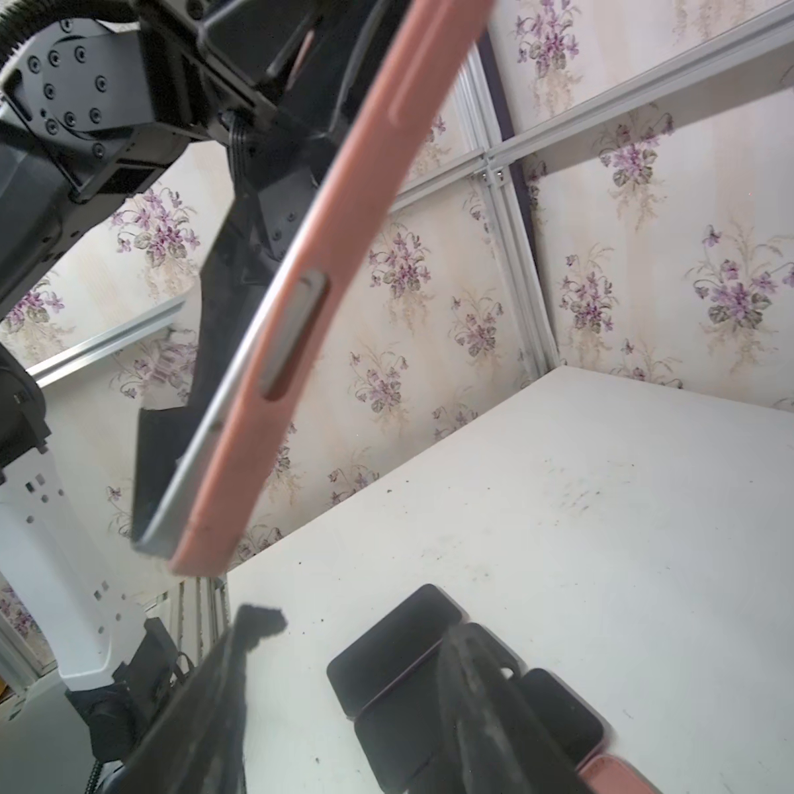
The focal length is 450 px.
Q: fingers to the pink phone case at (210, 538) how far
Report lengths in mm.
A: roughly 41 mm
